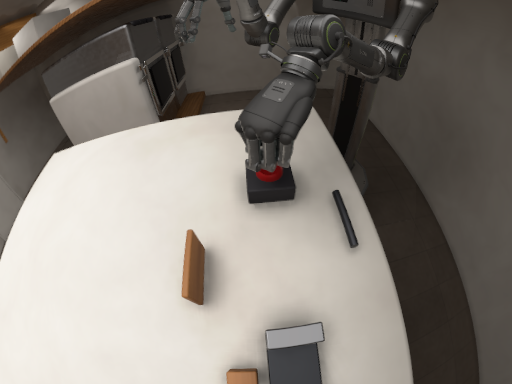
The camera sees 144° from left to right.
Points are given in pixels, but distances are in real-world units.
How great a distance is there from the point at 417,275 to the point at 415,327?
1.240 ft

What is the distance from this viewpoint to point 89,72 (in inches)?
46.41

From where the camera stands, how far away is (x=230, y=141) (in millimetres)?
523

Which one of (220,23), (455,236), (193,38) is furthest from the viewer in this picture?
(220,23)

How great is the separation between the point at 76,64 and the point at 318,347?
93.28 inches

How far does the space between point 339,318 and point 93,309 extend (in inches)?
17.09

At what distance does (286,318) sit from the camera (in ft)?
0.845

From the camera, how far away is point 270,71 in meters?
2.641

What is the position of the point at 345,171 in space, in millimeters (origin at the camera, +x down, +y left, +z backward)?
(-47, -205, -435)

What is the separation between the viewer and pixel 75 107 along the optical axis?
1293 millimetres

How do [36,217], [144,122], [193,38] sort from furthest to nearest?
[144,122]
[36,217]
[193,38]

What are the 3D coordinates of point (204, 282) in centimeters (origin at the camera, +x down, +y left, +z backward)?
(14.6, 8.3, -29.9)

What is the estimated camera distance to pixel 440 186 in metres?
1.236

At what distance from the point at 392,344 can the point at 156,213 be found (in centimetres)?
49.9

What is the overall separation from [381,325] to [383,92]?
2.461 meters

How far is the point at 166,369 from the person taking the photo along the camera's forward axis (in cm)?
20.3

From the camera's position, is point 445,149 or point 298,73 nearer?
point 298,73

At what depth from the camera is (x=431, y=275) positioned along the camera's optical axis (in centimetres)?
101.2

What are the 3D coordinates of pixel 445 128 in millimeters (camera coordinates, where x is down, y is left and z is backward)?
(-514, -1534, -1083)

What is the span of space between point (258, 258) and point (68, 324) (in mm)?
426

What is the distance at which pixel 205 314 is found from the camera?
0.265 meters

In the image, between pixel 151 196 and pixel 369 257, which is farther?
pixel 151 196
